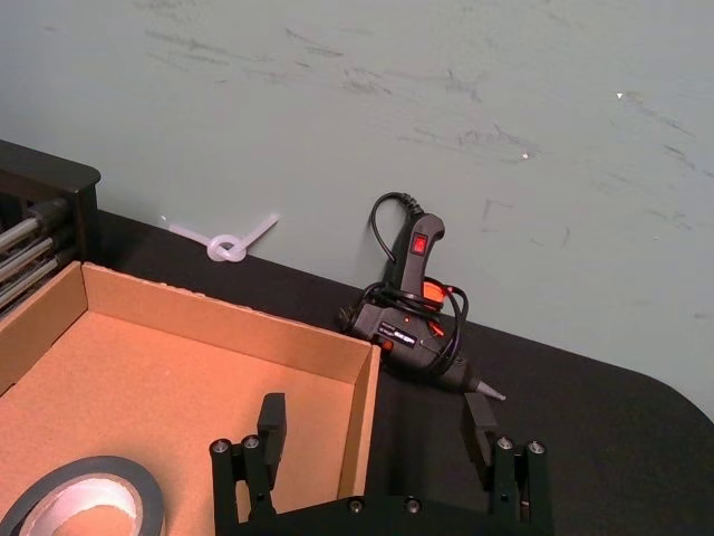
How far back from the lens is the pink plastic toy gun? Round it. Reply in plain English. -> I can't tell, because I don't see any pink plastic toy gun.
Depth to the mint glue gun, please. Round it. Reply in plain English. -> This image doesn't seem to have a mint glue gun in it.
